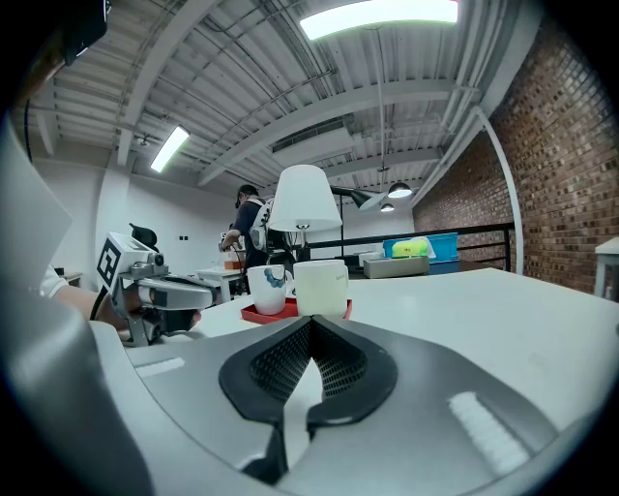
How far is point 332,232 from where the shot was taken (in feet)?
17.14

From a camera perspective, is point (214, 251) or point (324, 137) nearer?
point (324, 137)

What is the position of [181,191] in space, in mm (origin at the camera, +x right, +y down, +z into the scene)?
(-3122, -1293, 2719)

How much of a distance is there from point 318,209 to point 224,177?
423.0 centimetres

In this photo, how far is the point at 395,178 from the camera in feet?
13.36

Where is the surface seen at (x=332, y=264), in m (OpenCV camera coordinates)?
(0.032, 0.030, 0.214)

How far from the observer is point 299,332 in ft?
0.29

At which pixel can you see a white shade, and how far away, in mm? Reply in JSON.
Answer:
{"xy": [303, 199], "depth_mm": 346}

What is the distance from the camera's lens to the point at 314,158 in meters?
2.95

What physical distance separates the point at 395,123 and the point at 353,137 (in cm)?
86.6

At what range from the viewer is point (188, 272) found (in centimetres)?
291.8

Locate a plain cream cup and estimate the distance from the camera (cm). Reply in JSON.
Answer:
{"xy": [320, 288], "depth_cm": 21.1}

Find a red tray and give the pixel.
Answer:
(253,313)

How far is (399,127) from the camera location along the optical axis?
1935 mm

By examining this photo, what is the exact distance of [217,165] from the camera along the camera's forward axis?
103.43 inches

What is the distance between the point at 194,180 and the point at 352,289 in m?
4.37

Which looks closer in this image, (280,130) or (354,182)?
(280,130)

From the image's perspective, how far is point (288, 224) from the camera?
1.429 ft

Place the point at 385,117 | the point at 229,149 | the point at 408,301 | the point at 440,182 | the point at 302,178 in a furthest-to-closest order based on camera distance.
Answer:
the point at 440,182 → the point at 229,149 → the point at 385,117 → the point at 302,178 → the point at 408,301

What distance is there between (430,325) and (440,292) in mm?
169
